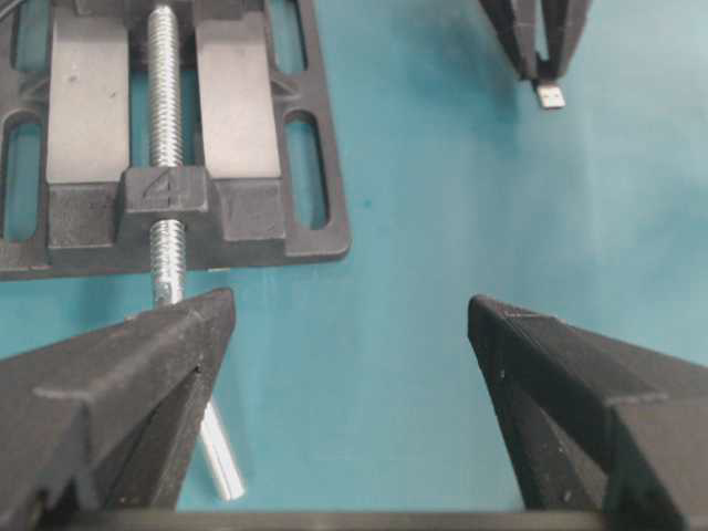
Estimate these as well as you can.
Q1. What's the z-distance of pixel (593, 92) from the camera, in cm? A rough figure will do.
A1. 41 centimeters

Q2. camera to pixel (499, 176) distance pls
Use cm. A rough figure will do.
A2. 37 centimeters

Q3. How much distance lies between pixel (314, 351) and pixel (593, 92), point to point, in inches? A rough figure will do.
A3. 9 inches

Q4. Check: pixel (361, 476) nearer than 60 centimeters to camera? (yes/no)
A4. yes

